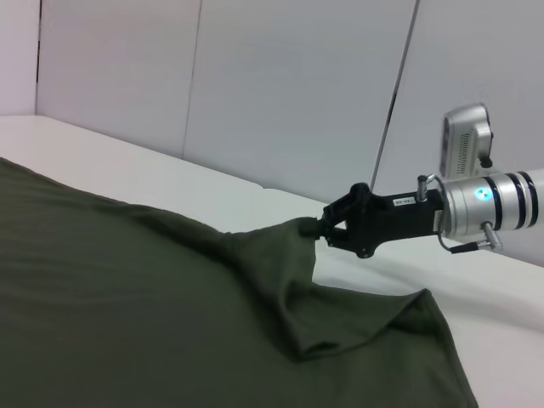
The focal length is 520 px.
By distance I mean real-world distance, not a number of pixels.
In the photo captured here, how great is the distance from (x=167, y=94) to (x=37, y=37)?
32.6 cm

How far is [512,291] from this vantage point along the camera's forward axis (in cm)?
65.0

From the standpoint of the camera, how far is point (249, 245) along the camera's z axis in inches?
22.38

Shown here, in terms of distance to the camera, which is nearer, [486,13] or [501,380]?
[501,380]

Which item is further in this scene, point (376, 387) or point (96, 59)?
point (96, 59)

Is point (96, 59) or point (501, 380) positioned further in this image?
point (96, 59)

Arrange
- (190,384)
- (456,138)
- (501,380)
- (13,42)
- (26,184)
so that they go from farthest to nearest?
1. (13,42)
2. (26,184)
3. (456,138)
4. (501,380)
5. (190,384)

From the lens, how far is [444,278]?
25.55 inches

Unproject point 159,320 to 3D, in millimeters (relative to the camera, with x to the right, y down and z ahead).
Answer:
(-89, 95, 435)

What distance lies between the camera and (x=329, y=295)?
1.720 feet

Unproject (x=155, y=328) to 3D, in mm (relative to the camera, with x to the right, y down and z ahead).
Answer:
(-90, 99, 423)

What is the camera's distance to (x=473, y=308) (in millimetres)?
578

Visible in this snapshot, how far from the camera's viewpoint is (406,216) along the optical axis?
20.40 inches

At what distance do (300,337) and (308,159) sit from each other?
1.608ft

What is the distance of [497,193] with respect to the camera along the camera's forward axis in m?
0.495

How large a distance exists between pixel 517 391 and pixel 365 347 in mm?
127

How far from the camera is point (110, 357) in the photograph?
37.7 centimetres

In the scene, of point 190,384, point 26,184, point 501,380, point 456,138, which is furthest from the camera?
point 26,184

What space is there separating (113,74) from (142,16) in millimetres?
129

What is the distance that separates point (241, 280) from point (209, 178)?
40.7 cm

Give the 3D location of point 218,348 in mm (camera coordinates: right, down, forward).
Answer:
(-37, 112, 412)

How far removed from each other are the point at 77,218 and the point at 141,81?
1.546 feet

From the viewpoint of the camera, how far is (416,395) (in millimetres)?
396
